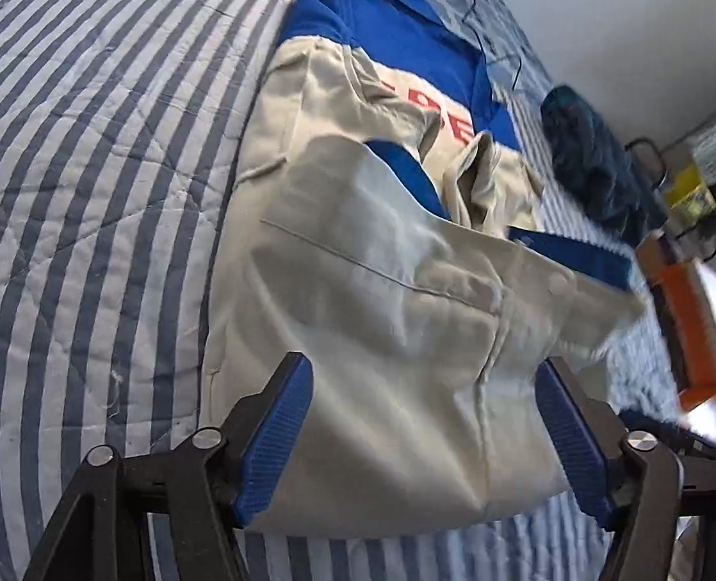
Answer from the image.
Operator: Depth estimate for the spot at pixel column 585, row 576, please. Tell me briefly.
Robot: The z-distance from the camera to the spot at pixel column 585, row 576 is 22.2 cm.
Operator: Let me know the depth of the spot at pixel column 292, row 565. Tell me briefly.
Robot: In camera coordinates, the spot at pixel column 292, row 565 has a depth of 15.2 cm.
Operator: How far away does the spot at pixel column 381, row 125 sit from the point where this was shot? Tell me briefly.
Robot: The spot at pixel column 381, row 125 sits 26.7 cm from the camera.
Operator: Looking at this photo, what's the depth of the spot at pixel column 209, row 317? Tell me briefly.
Robot: The spot at pixel column 209, row 317 sits 17.8 cm from the camera.
Operator: Need to know if the spot at pixel column 223, row 192 is further from the camera than the spot at pixel column 316, row 214.
Robot: yep
